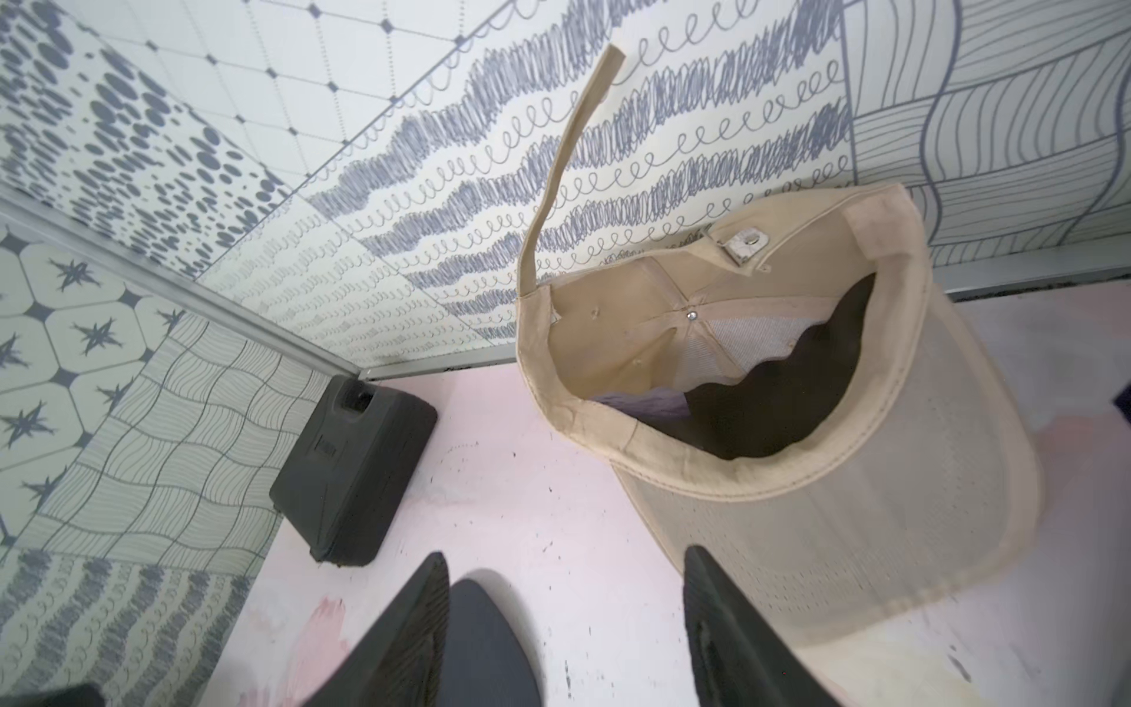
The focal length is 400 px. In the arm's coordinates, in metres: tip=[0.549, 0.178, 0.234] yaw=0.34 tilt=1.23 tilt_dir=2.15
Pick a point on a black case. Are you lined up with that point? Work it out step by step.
Black case: at (355, 472)
Spot straight below the gripper: (761, 647)
Error right in the image ≈ -0.377 m
Error up in the image ≈ 0.161 m
Image right, in the arm's axes = (cos(yaw), sin(yaw)) = (cos(0.34), sin(0.34)) = (0.943, 0.333)
Image up, in the arm's axes = (-sin(yaw), cos(yaw)) = (-0.333, 0.943)
Move = error right * image right + error up * image up = -0.377 * (0.943, 0.333) + 0.161 * (-0.333, 0.943) = (-0.409, 0.026) m
Target = tip + move = (0.549, 0.178) + (-0.409, 0.026) = (0.140, 0.204) m
Length of the move = sqrt((-0.409)^2 + 0.026^2) = 0.410 m
Lined up (within 0.02 m)? 0.410 >= 0.02, so no
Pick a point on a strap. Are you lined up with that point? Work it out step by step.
Strap: at (559, 167)
Spot straight below the gripper: (761, 647)
Error right in the image ≈ -0.016 m
Error up in the image ≈ 0.228 m
Image right, in the arm's axes = (cos(yaw), sin(yaw)) = (cos(0.34), sin(0.34)) = (0.943, 0.333)
Image up, in the arm's axes = (-sin(yaw), cos(yaw)) = (-0.333, 0.943)
Move = error right * image right + error up * image up = -0.016 * (0.943, 0.333) + 0.228 * (-0.333, 0.943) = (-0.091, 0.210) m
Target = tip + move = (0.549, 0.178) + (-0.091, 0.210) = (0.458, 0.388) m
Length of the move = sqrt((-0.091)^2 + 0.210^2) = 0.229 m
Lined up (within 0.02 m)? 0.229 >= 0.02, so no
